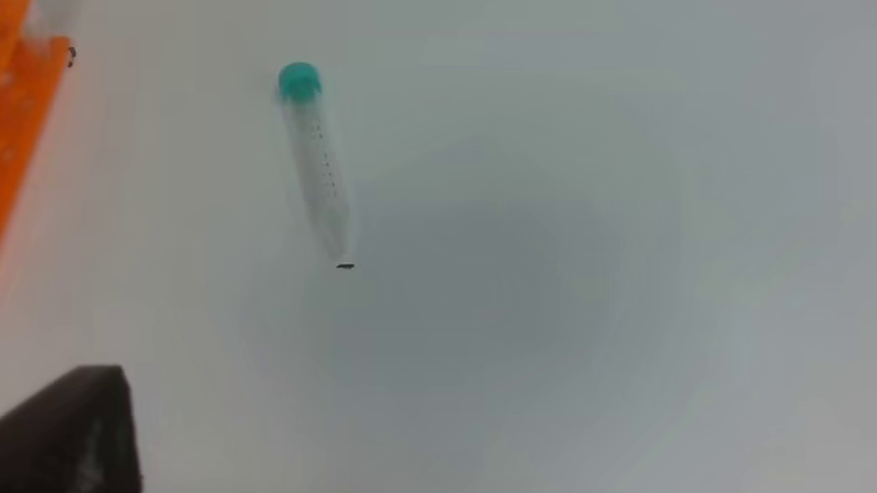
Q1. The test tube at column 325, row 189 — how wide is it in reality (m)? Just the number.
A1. 0.020

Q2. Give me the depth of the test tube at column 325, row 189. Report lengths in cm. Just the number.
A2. 48.3

